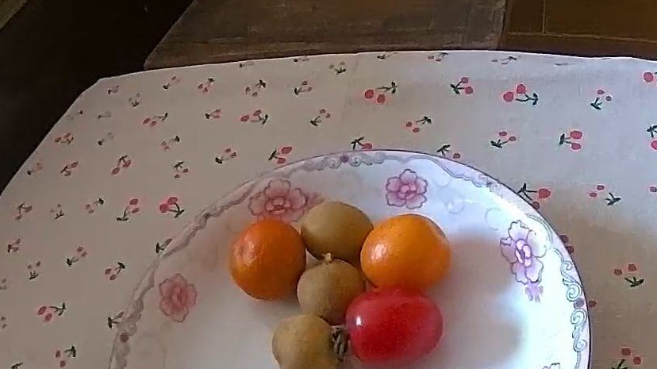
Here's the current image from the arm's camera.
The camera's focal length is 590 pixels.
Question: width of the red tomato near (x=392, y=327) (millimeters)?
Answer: 35 mm

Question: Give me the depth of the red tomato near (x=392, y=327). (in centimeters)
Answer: 21.3 cm

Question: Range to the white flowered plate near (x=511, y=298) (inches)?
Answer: 9.0 in

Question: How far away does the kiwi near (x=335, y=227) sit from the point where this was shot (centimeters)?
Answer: 24.3 cm

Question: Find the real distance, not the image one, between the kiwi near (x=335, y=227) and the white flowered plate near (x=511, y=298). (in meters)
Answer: 0.078 m

